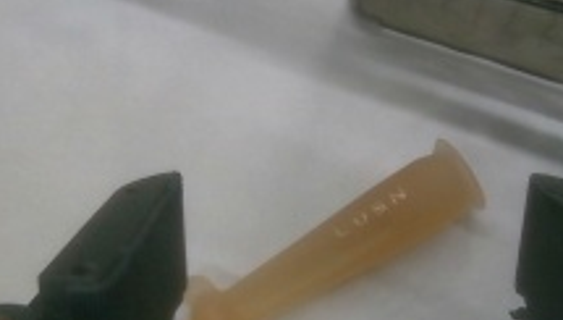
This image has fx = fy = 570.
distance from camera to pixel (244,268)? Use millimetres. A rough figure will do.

Approx. 156 millimetres

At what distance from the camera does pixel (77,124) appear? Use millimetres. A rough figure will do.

Approx. 183 millimetres

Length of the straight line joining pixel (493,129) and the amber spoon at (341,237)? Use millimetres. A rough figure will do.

Approx. 54 millimetres

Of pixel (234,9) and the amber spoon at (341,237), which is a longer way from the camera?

Pixel (234,9)

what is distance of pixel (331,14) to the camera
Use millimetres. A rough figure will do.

Approx. 181 millimetres

